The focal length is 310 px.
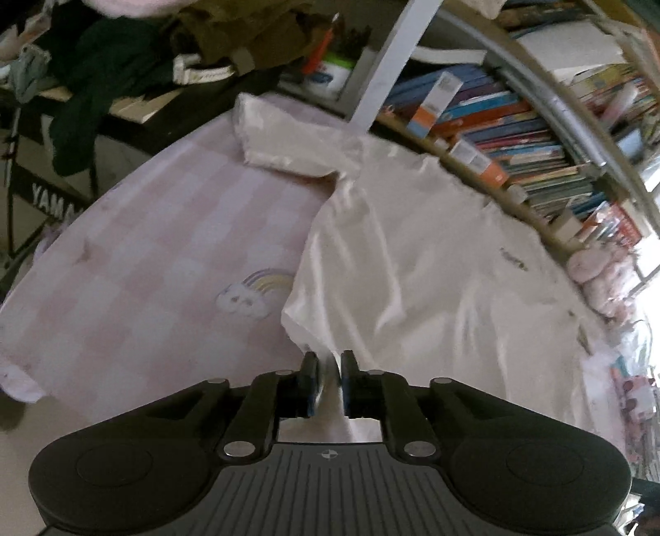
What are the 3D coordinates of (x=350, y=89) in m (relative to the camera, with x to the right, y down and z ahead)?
(0.040, -0.407, 0.552)

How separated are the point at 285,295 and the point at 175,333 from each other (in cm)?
9.5

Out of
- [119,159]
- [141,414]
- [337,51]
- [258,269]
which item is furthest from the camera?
[337,51]

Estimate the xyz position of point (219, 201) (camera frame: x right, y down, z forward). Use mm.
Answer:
(-111, -83, 286)

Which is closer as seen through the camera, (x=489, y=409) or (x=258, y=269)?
(x=489, y=409)

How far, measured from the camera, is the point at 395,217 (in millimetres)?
382

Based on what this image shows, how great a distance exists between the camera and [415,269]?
336 millimetres

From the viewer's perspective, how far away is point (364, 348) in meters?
0.25

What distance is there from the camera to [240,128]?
1.223 feet

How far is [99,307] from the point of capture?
178 millimetres

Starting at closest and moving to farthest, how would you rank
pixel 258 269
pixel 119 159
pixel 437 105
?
1. pixel 258 269
2. pixel 119 159
3. pixel 437 105

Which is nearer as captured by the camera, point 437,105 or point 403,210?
point 403,210

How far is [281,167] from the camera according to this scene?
33.5 cm

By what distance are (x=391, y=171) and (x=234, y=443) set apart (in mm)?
475

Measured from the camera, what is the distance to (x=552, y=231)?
62.8 centimetres

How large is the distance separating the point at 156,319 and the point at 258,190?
182 millimetres

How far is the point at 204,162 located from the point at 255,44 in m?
0.24

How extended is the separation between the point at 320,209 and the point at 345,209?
0.090 feet

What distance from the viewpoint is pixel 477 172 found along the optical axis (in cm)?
57.6

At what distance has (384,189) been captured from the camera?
417 millimetres

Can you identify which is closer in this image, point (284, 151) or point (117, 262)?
point (117, 262)

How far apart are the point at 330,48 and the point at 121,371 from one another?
727mm

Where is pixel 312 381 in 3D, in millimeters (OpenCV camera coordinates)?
(-6, 32, 99)
